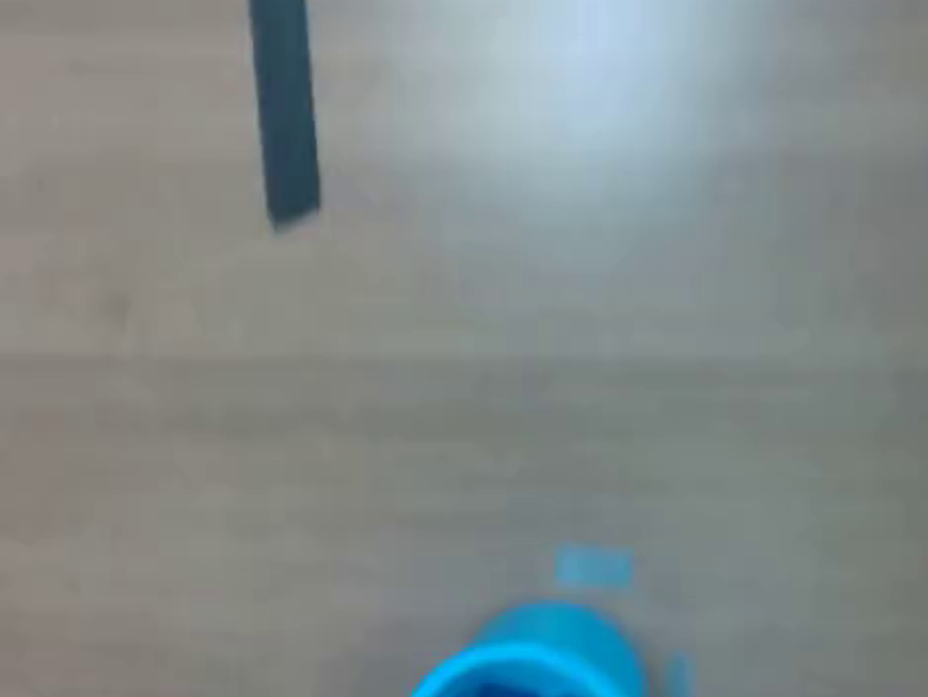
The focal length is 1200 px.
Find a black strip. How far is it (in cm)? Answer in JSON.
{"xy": [291, 131], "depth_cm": 49.2}
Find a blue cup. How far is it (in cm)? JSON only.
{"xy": [560, 652], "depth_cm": 46.5}
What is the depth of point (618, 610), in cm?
52.7
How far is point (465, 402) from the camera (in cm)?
51.2
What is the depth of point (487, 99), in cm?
48.0
